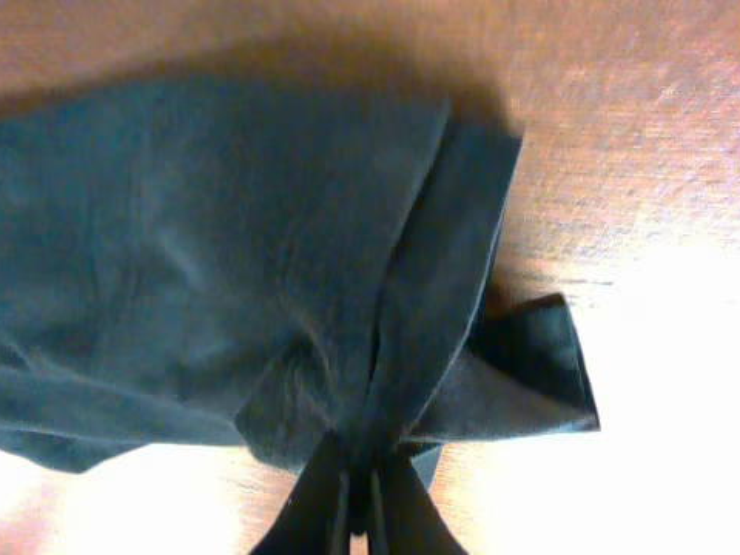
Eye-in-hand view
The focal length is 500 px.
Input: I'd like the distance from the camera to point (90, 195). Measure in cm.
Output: Approximately 21.8 centimeters.
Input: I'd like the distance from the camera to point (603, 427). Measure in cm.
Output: Approximately 21.3 centimeters.
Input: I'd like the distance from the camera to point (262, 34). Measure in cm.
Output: Approximately 19.1 centimeters.
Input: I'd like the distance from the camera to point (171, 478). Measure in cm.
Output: Approximately 28.4 centimeters.
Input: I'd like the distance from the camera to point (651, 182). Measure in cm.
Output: Approximately 17.8 centimeters.
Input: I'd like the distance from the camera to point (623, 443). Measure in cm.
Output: Approximately 21.4 centimeters.
